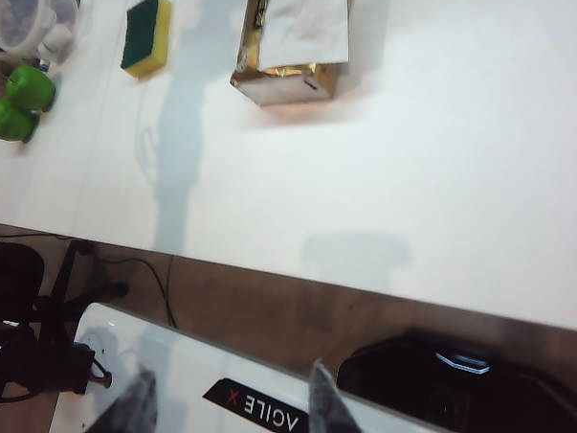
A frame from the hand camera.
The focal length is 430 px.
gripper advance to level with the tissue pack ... 34.3 cm
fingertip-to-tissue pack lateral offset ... right by 2.7 cm
